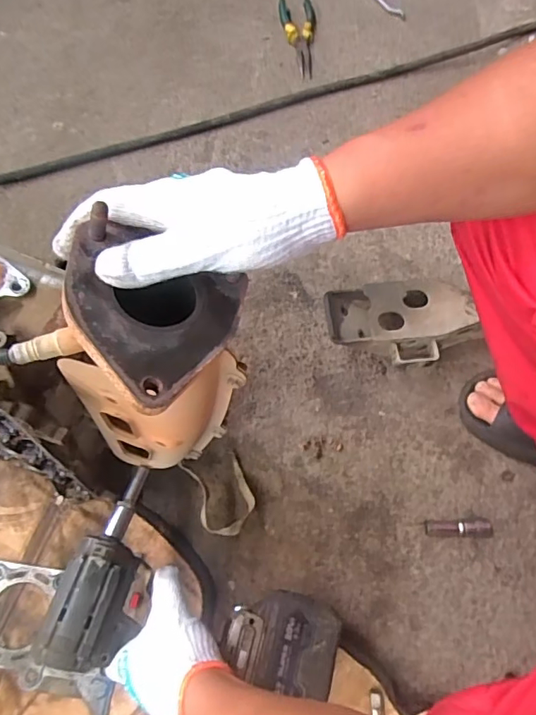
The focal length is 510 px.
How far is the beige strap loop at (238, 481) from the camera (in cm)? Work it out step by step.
Edge pixels: (183, 463), (210, 533)
True size ≈ 9.3 cm
Size in the image = sqrt((210 - 183)^2 + (533 - 463)^2) = 75 px
Depth = focal length * true size / size in the image = 510 * 9.3 / 75 = 63.2 cm
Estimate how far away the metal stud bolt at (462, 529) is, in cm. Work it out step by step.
Edge pixels: (424, 528), (493, 528)
True size ≈ 8.7 cm
Size in the image = 493 - 424 = 69 px
Depth = focal length * true size / size in the image = 510 * 8.7 / 69 = 64.3 cm
